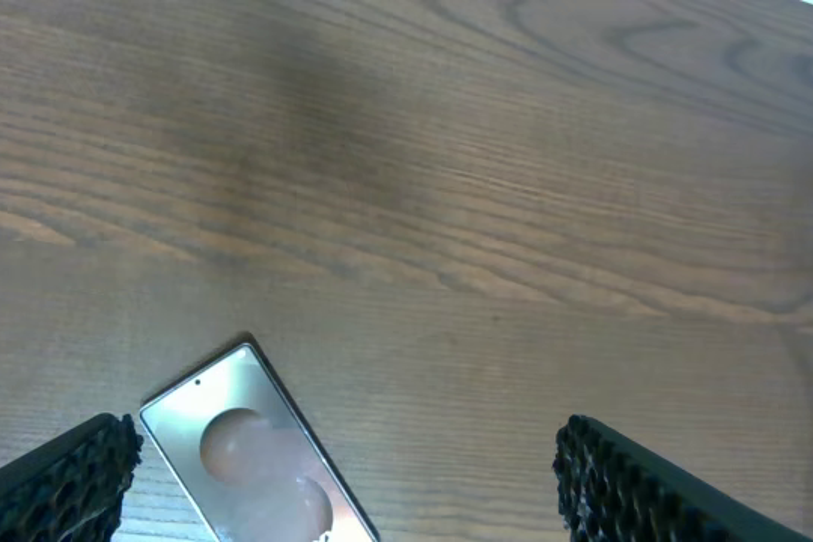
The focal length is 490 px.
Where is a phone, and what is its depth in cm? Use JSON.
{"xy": [226, 426], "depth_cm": 29.5}
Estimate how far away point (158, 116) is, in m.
0.32
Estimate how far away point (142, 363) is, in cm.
29.7
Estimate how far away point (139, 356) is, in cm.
29.7
